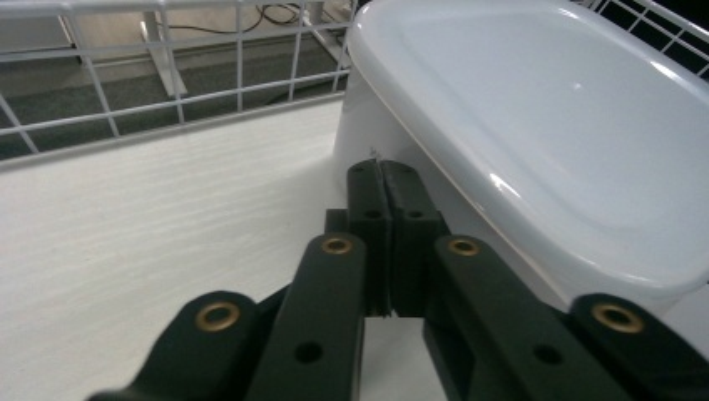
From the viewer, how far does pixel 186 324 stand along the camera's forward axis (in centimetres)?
5.6

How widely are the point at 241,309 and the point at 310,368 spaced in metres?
0.017

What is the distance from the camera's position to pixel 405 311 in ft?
0.283

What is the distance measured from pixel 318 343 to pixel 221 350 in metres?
0.014

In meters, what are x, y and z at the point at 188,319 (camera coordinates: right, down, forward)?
(-0.026, 0.019, 0.057)

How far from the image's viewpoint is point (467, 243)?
3.02 inches

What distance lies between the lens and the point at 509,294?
0.062 m

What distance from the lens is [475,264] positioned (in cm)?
7.0

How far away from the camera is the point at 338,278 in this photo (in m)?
0.066

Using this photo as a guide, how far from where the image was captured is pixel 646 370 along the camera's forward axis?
49 mm

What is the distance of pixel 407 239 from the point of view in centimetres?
8.2

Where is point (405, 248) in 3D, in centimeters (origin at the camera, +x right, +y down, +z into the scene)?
(1.2, 1.1, 8.3)

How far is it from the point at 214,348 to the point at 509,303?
1.83 inches

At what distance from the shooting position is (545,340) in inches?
2.04

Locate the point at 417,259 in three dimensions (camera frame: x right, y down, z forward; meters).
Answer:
(0.014, 0.014, 0.083)
